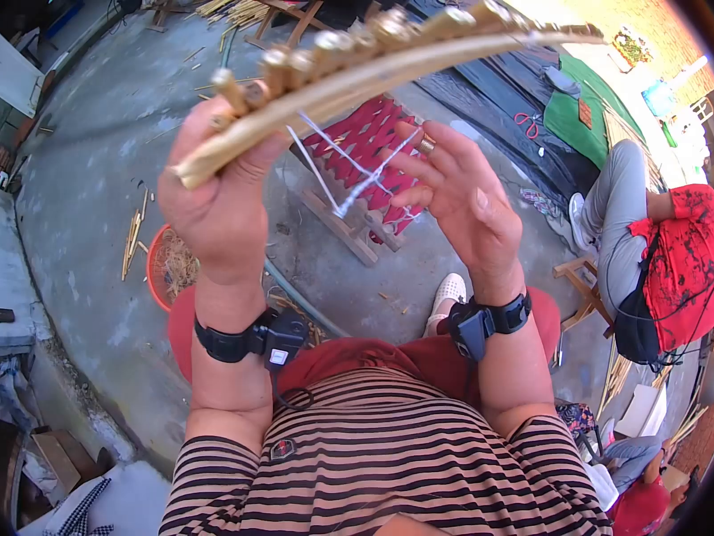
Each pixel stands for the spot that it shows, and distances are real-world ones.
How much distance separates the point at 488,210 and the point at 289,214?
0.649 m

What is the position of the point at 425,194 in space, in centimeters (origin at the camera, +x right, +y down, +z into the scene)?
(6.5, -6.9, 24.7)

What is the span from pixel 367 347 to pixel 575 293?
0.946 m

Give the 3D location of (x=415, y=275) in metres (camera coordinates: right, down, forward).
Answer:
(0.167, 0.021, 0.779)

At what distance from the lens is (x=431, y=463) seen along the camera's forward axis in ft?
0.603

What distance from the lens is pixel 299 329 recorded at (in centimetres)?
21.8

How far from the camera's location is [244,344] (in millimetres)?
215

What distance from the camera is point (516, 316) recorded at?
0.242 m

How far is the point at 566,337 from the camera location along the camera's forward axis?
839mm

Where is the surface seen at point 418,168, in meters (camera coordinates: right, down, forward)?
(0.054, -0.087, 0.226)

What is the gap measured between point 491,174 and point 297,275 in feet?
2.010

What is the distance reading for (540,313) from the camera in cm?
31.0

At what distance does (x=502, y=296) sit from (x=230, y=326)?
0.248m

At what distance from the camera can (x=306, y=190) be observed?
29.69 inches

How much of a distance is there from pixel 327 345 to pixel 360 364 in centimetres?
6.5

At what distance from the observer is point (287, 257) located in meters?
0.741

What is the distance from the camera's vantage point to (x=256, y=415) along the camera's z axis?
262mm

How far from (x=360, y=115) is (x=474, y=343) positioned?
18.01 inches
